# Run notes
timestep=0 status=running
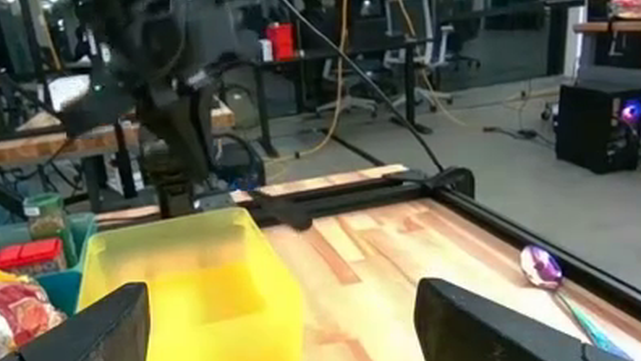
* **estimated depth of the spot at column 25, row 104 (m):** 1.91
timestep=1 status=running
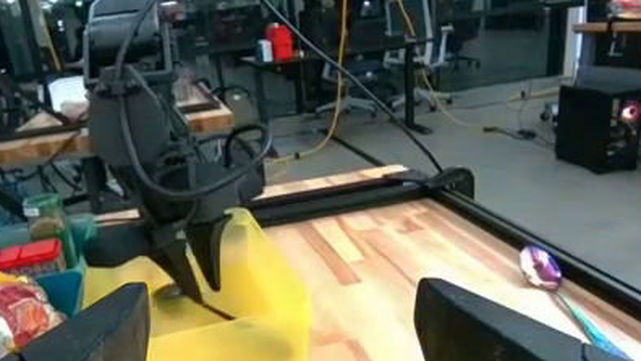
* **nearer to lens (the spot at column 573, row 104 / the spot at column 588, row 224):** spot at column 588, row 224
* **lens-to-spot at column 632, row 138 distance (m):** 3.66
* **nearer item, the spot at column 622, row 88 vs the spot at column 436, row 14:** spot at column 622, row 88
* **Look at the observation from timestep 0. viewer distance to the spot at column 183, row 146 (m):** 0.44
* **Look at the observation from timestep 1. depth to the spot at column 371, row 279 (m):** 0.58
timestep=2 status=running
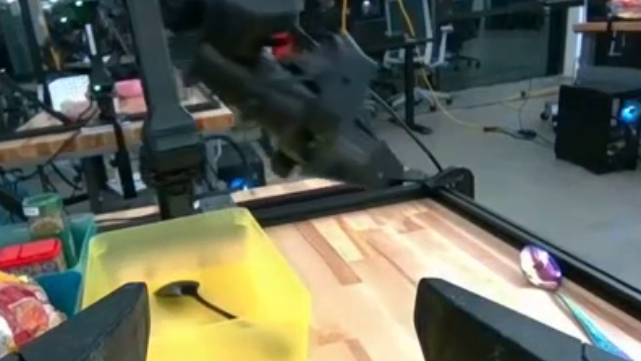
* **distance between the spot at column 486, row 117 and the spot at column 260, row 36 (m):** 4.93
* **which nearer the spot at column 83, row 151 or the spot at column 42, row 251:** spot at column 42, row 251
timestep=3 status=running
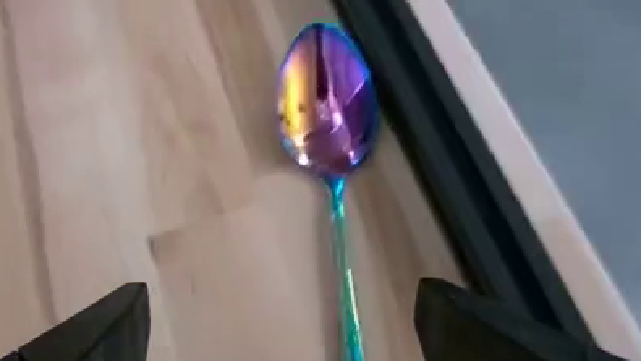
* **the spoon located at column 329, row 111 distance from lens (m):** 0.19
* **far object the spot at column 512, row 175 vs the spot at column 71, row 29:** spot at column 71, row 29
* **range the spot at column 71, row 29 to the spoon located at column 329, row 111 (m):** 0.13
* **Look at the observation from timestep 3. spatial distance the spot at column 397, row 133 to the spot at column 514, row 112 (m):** 0.04
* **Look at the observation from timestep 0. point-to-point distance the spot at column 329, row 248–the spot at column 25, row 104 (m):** 1.72
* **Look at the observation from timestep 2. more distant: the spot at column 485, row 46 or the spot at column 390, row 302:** spot at column 485, row 46
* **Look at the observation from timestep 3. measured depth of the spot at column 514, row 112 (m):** 0.20
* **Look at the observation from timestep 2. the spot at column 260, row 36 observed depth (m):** 0.42
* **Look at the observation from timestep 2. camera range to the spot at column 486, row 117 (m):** 5.09
